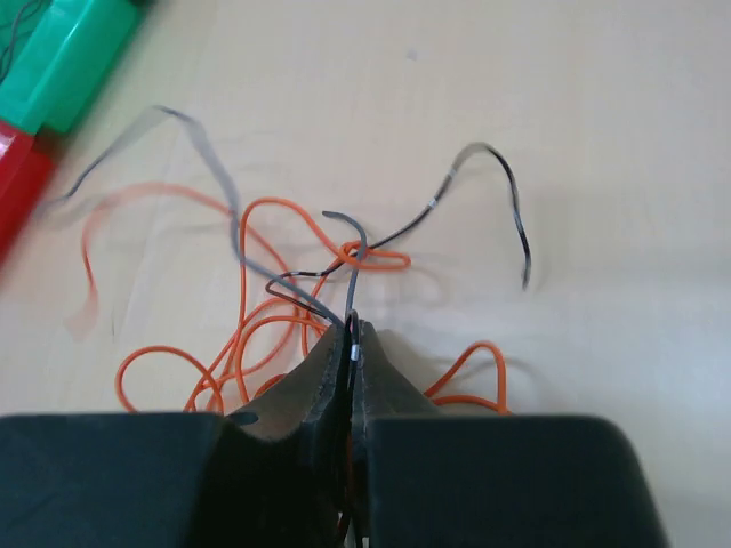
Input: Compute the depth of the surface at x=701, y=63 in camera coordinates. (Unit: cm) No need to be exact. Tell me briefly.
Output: 13 cm from the camera.
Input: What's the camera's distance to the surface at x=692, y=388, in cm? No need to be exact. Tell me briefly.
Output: Looks like 11 cm.
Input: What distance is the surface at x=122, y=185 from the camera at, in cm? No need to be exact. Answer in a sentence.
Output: Its depth is about 26 cm.
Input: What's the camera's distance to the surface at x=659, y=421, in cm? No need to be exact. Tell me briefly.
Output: About 11 cm.
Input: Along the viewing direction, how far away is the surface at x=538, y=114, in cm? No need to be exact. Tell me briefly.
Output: About 15 cm from the camera.
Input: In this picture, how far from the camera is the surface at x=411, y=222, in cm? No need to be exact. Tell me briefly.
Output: Looks like 16 cm.
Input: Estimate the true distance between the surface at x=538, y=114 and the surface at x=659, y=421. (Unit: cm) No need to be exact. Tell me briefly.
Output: About 10 cm apart.
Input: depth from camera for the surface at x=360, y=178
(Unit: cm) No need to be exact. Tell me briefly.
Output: Looks like 18 cm.
